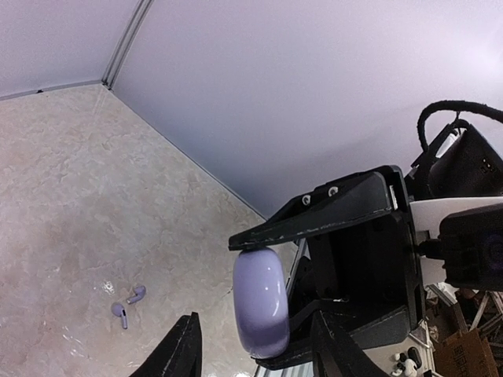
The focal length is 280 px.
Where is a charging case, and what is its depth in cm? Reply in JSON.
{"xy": [262, 302], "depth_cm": 10.0}
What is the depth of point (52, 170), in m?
0.388
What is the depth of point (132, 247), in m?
0.395
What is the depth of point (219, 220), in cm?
56.9
